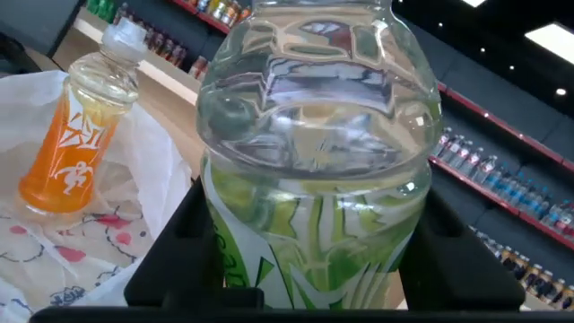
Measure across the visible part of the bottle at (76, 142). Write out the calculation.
Real span ≈ 23.0 cm
Edge pixels: (42, 222), (130, 21)
Apparent span = √((130 − 42)² + (222 − 21)²) = 219 px
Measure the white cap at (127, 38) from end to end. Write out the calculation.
Real span ≈ 3.6 cm
Edge pixels: (117, 55), (136, 24)
Apparent span = √((136 − 117)² + (55 − 24)²) = 36 px
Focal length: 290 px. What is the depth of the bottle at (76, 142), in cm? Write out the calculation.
Depth = focal length × real span ÷ apparent span = 290 × 23.0 ÷ 219 = 30.5 cm
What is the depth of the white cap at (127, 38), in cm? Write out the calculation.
Depth = focal length × real span ÷ apparent span = 290 × 3.6 ÷ 36 = 29.0 cm
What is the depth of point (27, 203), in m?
0.307
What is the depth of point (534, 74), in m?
1.729
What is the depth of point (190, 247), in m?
0.077
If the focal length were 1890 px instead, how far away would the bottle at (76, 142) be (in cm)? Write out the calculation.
Depth = focal length × real span ÷ apparent span = 1890 × 23.0 ÷ 219 = 198.5 cm
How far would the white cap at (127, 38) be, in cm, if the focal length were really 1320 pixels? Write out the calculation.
Depth = focal length × real span ÷ apparent span = 1320 × 3.6 ÷ 36 = 132.0 cm
